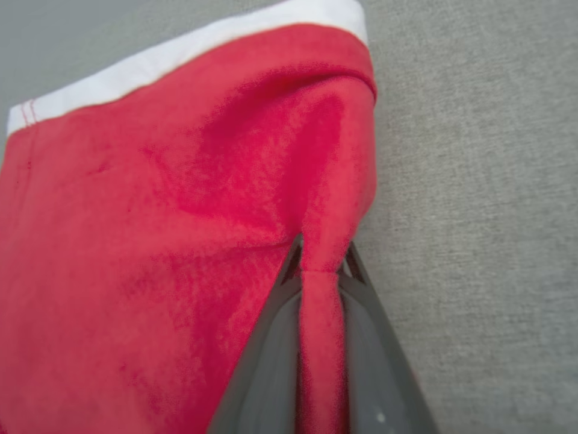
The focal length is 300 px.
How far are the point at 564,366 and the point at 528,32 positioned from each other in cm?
12.2

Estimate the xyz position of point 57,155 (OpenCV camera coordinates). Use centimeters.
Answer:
(-12.9, -3.4, 17.2)

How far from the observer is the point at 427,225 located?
0.100m

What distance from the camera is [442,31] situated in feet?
0.401

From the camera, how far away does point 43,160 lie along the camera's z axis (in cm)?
17.6

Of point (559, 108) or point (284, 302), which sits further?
point (559, 108)

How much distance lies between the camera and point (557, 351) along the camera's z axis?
0.078 meters

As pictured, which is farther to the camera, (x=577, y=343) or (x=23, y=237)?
(x=23, y=237)

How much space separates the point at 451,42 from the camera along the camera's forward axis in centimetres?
11.9

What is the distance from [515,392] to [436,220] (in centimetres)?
5.5

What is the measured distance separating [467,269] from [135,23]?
260mm

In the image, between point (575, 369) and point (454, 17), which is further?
point (454, 17)

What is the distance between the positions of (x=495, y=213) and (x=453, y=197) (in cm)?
1.4

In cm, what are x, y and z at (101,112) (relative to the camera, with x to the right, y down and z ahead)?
(-10.3, -5.8, 16.9)

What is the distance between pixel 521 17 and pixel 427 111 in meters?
0.058

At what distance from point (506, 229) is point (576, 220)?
21 mm

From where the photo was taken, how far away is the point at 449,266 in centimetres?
9.4

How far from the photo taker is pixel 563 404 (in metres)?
0.074

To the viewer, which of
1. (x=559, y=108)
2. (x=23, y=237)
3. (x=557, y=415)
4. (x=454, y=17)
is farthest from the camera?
(x=23, y=237)

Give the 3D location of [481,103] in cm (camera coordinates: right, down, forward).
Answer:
(7.3, -4.3, 10.6)

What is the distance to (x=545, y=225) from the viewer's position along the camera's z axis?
0.088 m

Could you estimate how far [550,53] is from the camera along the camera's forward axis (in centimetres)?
10.4

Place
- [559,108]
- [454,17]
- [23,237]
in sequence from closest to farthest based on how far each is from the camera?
[559,108] < [454,17] < [23,237]
